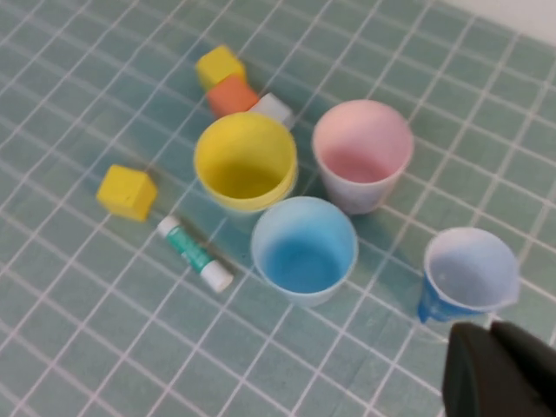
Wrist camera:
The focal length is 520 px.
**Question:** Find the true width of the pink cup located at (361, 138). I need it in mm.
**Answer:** ~81 mm

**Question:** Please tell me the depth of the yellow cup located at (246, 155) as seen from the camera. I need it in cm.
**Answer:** ~45.6 cm

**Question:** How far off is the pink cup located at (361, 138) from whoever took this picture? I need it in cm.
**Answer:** ~46.6 cm

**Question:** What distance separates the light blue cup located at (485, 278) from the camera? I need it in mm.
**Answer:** ~378 mm

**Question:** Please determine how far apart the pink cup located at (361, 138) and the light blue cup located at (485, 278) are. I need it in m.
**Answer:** ~0.161 m

